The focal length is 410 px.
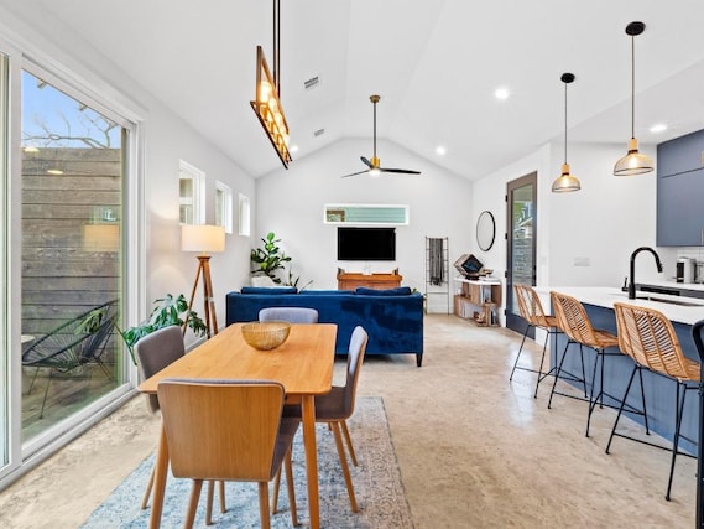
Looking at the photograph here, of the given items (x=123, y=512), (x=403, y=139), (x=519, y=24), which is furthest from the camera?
(x=403, y=139)

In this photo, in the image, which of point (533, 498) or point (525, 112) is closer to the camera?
point (533, 498)

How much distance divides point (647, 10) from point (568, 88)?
117cm

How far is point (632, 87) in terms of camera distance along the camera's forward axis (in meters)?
3.65

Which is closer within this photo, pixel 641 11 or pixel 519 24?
pixel 641 11

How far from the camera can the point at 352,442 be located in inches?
98.6

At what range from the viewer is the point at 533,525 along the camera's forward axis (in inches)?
71.1

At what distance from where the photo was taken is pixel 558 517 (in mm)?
1864

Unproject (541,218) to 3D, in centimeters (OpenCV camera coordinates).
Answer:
(247, -60, 533)

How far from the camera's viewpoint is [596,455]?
2.43 m

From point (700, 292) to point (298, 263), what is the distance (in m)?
5.98

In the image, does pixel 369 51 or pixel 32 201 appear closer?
pixel 32 201

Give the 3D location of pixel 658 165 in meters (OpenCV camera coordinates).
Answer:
(3.86, -1.25, 5.15)

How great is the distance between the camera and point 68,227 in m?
2.61

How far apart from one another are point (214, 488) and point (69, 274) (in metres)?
1.68

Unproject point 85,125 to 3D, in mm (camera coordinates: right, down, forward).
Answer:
(-1835, -955, 2784)

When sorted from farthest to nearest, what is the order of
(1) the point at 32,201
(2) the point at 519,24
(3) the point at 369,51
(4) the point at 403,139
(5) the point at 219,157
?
(4) the point at 403,139 > (5) the point at 219,157 > (3) the point at 369,51 > (2) the point at 519,24 > (1) the point at 32,201

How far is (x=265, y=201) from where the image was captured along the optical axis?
7.96m

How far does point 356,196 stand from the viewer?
8.07 metres

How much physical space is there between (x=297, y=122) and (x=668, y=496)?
18.4ft

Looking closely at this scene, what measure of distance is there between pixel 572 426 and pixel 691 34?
293cm

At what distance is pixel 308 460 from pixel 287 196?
22.5ft

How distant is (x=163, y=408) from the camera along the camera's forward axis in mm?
1311
